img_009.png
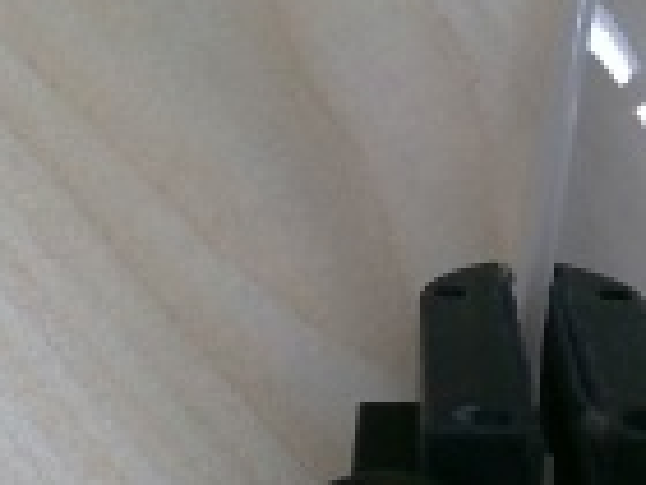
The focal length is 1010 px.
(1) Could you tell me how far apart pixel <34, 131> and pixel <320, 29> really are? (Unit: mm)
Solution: 36
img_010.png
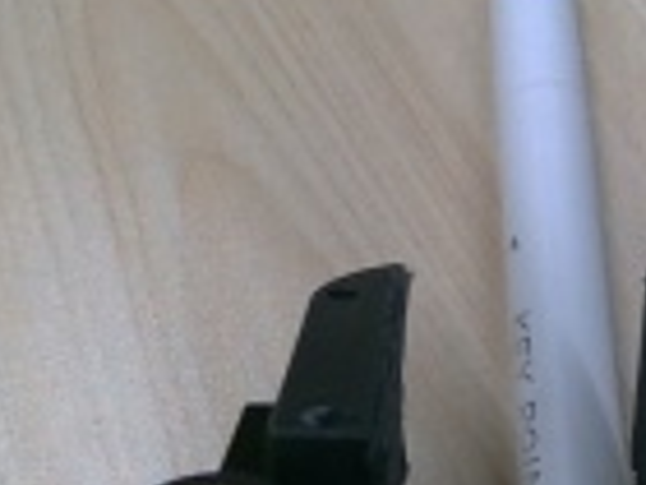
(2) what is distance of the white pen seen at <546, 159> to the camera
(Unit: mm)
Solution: 131
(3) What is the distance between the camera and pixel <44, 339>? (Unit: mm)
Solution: 140
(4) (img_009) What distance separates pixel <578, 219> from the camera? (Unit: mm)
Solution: 98
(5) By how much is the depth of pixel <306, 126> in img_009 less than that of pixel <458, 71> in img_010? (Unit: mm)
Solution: 30
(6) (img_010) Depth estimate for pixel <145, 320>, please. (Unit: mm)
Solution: 139
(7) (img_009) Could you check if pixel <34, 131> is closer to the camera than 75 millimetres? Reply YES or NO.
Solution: NO
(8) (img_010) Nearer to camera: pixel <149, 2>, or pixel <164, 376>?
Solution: pixel <164, 376>
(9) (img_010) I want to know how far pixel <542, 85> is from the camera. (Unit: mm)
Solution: 136
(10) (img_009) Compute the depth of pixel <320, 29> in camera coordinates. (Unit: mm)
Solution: 123
